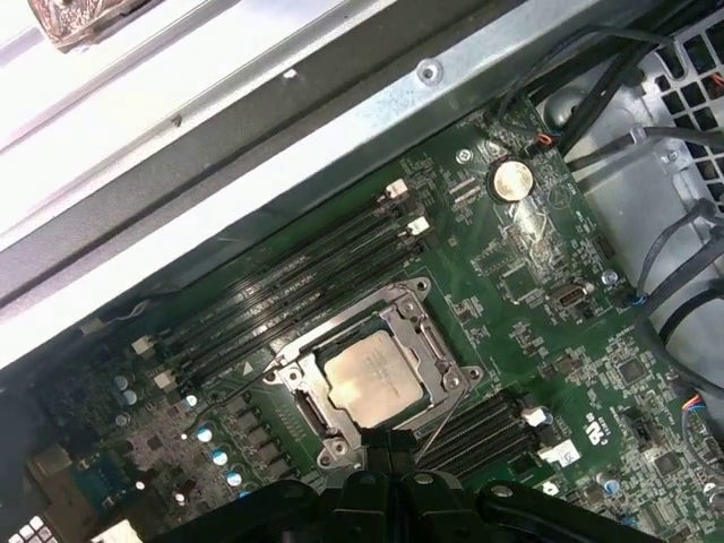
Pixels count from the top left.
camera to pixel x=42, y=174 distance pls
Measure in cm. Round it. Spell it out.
twenty-five centimetres
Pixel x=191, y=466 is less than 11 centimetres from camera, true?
nope
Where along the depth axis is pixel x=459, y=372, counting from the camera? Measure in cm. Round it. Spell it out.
twenty-four centimetres
